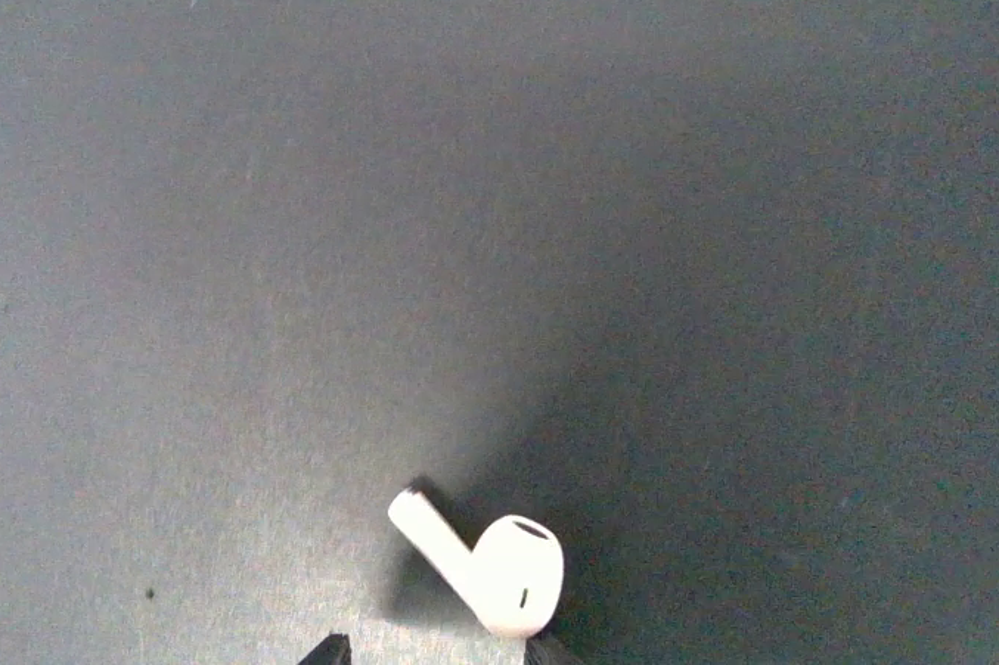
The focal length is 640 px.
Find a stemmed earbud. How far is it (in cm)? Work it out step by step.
Location: (486, 555)
Edges: (446, 583), (521, 516)
Size in pixels = sqrt((521 - 446)^2 + (583 - 516)^2) = 101 px
Actual size: about 1.8 cm
Depth = focal length * actual size / size in pixels = 640 * 1.8 / 101 = 11.4 cm
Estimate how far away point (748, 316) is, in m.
0.099
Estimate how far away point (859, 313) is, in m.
0.094
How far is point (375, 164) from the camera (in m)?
0.119
